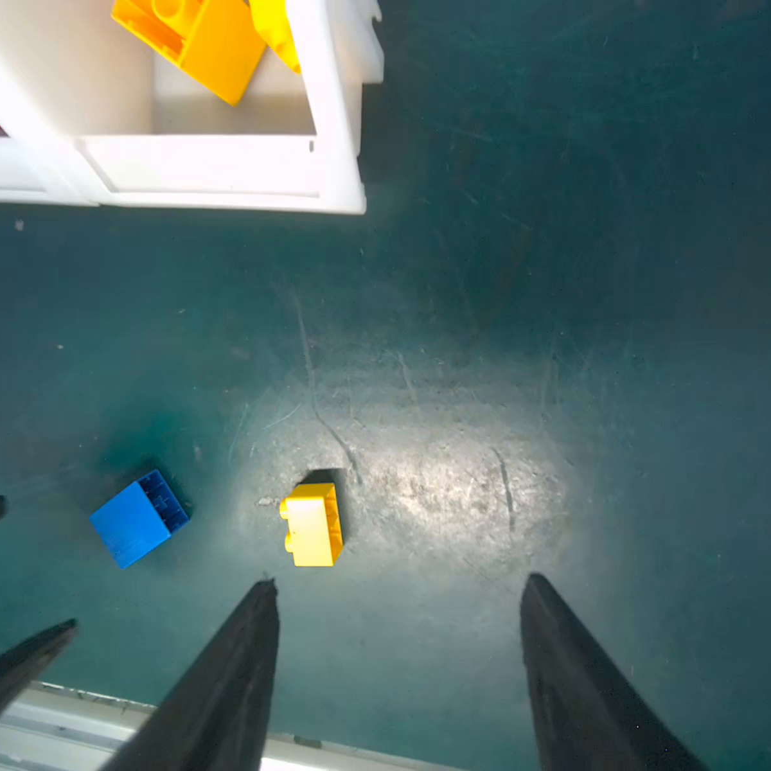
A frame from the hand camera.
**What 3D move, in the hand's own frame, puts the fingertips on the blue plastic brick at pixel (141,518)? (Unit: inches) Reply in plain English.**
The hand-frame displacement from the fingertips to the blue plastic brick at pixel (141,518) is 4.9 in left, 3.1 in down and 4.1 in forward.

